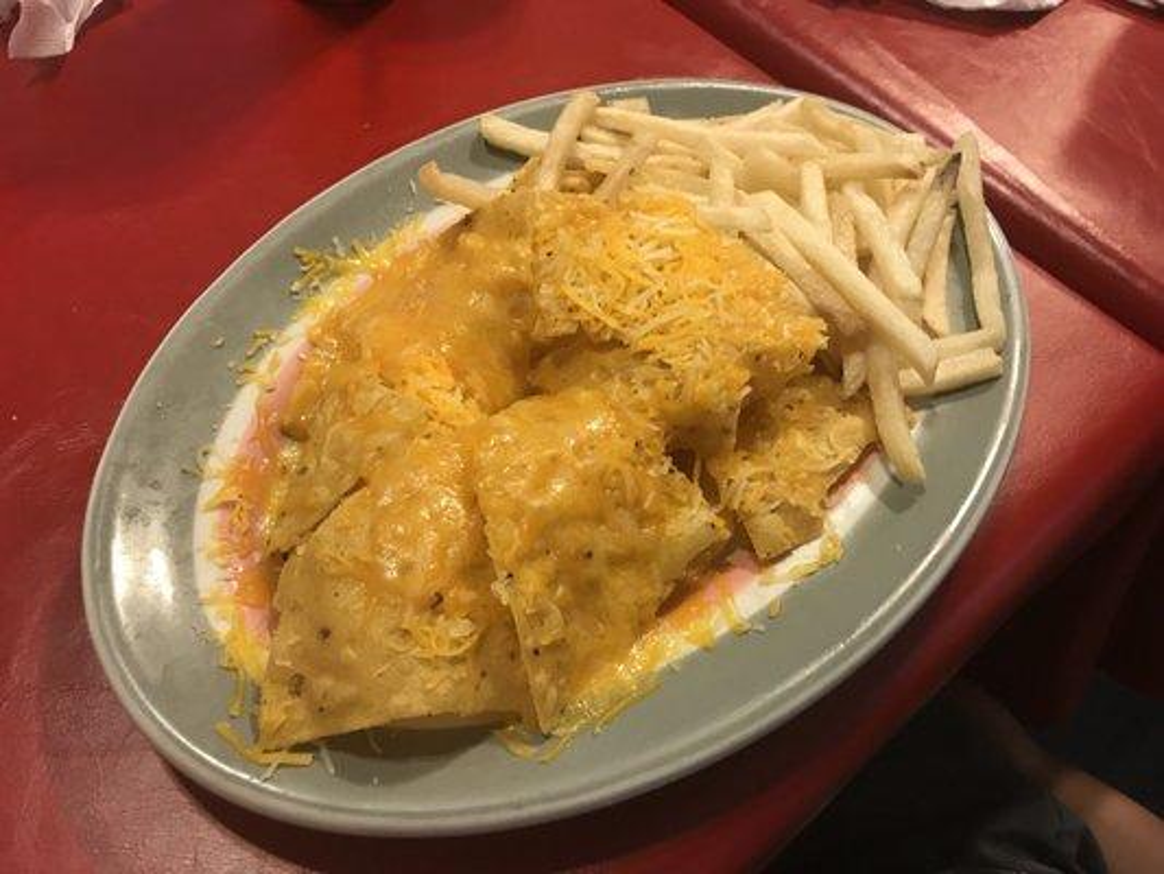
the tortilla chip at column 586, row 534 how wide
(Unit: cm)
6.5 centimeters
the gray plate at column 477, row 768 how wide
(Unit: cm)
25.0 centimeters
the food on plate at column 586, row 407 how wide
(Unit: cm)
14.9 centimeters
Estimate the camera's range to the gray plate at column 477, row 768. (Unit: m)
Estimated at 0.485 meters.
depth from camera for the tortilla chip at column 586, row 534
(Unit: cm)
The depth is 49.8 centimeters.
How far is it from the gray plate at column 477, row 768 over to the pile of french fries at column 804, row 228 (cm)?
Looks like 19.6 centimeters.
